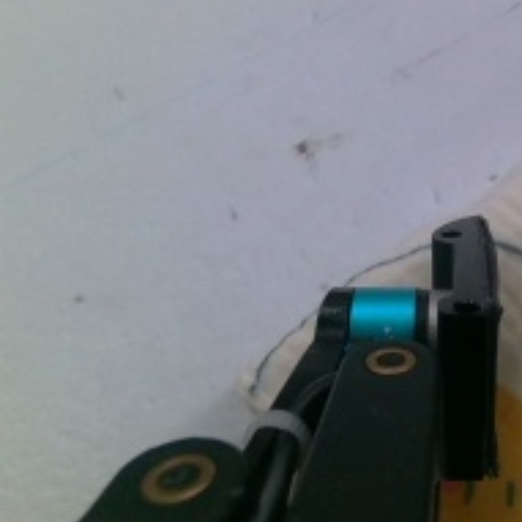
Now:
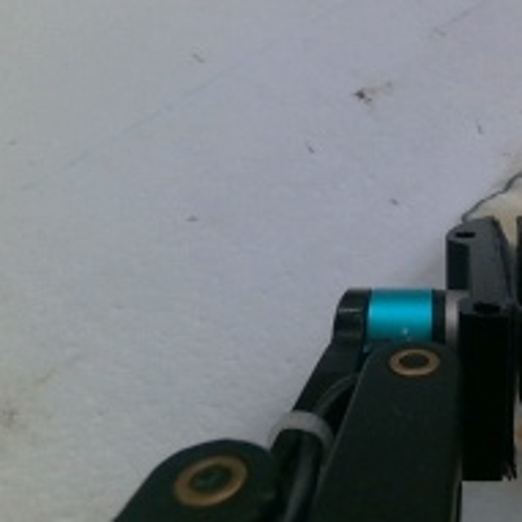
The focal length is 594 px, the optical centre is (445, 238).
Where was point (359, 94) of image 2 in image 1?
[300, 147]
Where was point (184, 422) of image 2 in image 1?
out of view
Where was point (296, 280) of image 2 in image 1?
[192, 386]
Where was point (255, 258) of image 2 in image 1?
[147, 355]
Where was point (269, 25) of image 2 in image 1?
[208, 58]
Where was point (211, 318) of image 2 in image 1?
[81, 434]
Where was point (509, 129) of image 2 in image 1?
[471, 199]
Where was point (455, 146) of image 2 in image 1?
[405, 217]
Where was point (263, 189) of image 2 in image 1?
[170, 264]
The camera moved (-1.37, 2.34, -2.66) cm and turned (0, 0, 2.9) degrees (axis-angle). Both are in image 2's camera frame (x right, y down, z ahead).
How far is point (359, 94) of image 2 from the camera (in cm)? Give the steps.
In image 1: (300, 147)
Lens distortion: small
Without the rotation = (300, 147) rotated by (0, 0, -2.9) degrees = (296, 154)
Shift in x = 296 − 359 = -63 px
Pixels from centre = 296 − 445 = -149 px
Depth = (focal length × move right − pixels from centre × move ahead) / shift = (594 × (-1.37) − (-149) × (-2.66)) / (-63) = (-813.78 − 396.34) / (-63) = -1210.12 / (-63) = 19.2 cm
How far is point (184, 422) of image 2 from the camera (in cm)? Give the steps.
In image 1: out of view, so can't triangulate
Depth by eye ≈ 12.9 cm
